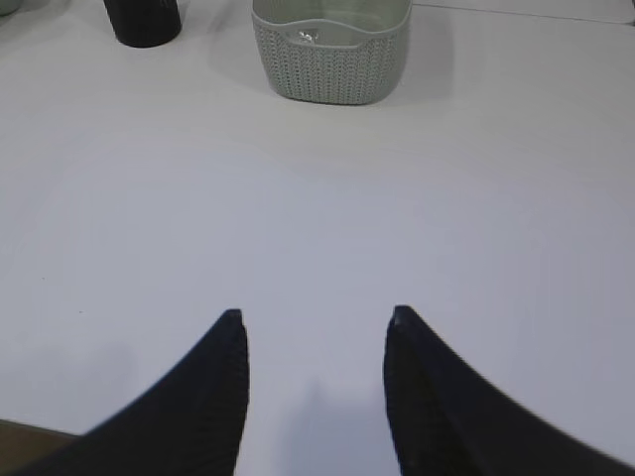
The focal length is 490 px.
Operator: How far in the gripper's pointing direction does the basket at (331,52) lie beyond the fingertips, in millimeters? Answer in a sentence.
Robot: The approach-axis offset between the TCP and the basket at (331,52) is 386 millimeters.
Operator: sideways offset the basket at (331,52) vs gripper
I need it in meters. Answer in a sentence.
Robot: The side offset from the fingertips to the basket at (331,52) works out to 0.023 meters right.
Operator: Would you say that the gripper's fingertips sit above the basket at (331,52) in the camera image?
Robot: No.
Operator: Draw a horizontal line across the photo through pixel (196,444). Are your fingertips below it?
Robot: No.
